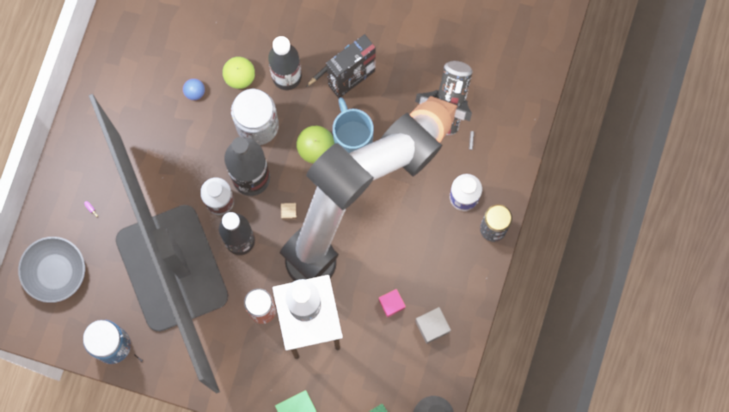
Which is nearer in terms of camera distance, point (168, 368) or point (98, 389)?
point (168, 368)

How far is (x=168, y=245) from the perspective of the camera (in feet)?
9.669

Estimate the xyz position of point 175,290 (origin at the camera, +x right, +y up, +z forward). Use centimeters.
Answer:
(-34.6, -15.5, 298.7)

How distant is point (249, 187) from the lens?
124.42 inches

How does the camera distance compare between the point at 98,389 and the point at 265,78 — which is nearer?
the point at 265,78

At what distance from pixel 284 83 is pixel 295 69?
0.079m

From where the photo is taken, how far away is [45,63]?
124.16 inches

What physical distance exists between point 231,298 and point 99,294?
261 millimetres

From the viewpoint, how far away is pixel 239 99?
3.136m

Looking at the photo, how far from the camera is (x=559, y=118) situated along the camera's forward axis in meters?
4.237

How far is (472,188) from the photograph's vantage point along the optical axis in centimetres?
312.8

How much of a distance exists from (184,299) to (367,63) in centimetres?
58.5

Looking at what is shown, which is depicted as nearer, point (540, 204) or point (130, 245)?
point (130, 245)

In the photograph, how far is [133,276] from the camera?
320.9cm

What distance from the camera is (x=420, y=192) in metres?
3.250

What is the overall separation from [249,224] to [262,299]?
14.7 centimetres

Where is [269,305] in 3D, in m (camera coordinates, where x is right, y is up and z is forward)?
(-0.179, -0.187, 3.074)

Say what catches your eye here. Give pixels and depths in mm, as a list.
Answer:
- bowl (51, 269): 3217 mm
- bottle (284, 64): 3129 mm
